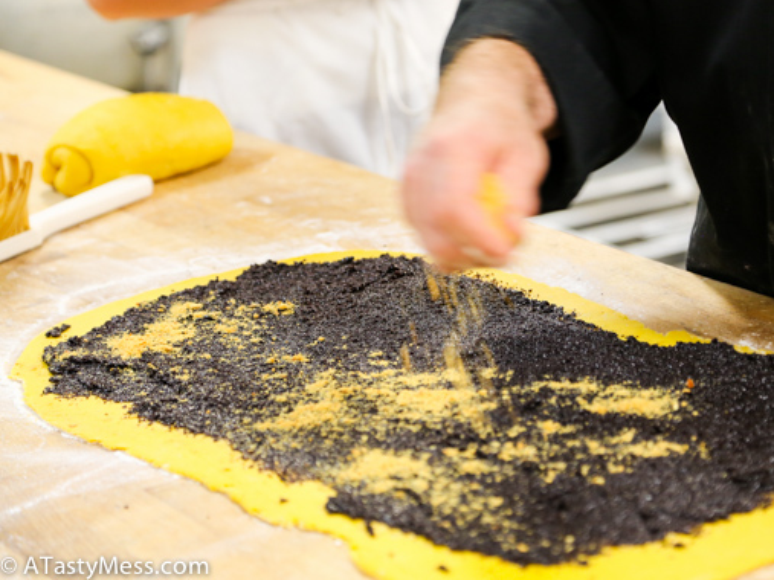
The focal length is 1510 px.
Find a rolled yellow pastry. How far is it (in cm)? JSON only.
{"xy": [135, 141], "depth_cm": 120.0}
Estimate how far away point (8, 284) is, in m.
1.057
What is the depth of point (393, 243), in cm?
110.4
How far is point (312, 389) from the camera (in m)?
0.869
